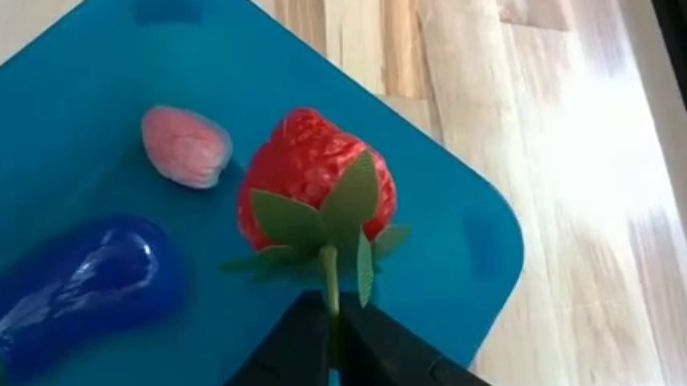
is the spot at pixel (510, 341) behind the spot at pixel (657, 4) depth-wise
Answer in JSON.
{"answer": false}
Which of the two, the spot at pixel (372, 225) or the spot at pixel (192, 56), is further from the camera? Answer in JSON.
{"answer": "spot at pixel (192, 56)"}
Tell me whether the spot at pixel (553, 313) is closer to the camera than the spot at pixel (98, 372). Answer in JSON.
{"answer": false}
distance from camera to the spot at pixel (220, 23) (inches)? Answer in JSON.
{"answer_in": 5.6}
